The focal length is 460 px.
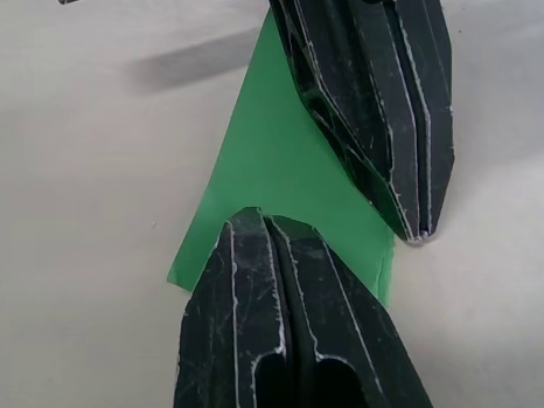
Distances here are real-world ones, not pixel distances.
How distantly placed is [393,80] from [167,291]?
0.070 metres

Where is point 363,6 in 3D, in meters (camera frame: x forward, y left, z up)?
(0.091, -0.018, 0.040)

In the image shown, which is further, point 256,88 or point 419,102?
point 256,88

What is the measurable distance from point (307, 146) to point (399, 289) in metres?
0.039

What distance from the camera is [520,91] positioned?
0.130 metres

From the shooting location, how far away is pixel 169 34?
151mm

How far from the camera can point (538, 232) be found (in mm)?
110

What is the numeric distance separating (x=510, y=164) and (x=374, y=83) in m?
0.048

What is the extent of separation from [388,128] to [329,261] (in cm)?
3.5

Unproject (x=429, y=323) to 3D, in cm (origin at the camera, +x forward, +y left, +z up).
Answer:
(10.1, -3.3, -2.5)

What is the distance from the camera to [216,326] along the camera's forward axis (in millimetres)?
64

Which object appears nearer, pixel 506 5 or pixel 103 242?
pixel 103 242

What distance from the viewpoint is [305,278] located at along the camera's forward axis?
0.235 ft

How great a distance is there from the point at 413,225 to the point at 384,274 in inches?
0.50

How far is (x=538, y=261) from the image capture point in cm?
10.7

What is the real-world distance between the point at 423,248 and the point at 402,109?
0.110ft

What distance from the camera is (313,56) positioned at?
9.5cm

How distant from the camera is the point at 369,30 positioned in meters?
0.091

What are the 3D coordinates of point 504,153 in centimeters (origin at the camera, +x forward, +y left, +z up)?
(12.0, -5.9, 1.3)

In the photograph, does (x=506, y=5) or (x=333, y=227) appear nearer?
(x=333, y=227)

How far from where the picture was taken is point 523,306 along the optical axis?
0.102m
